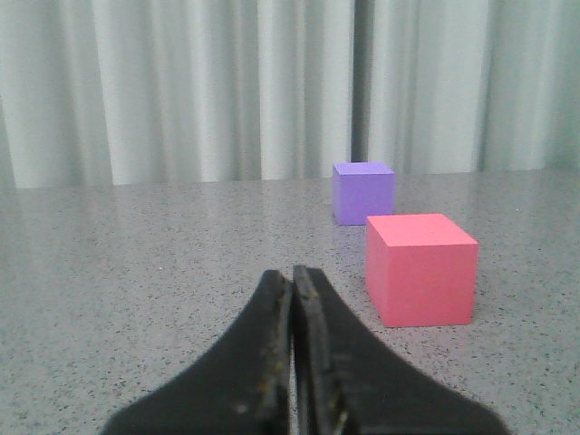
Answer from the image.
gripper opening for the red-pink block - 80 millimetres.
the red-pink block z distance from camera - 294 millimetres.
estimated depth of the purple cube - 495 millimetres.
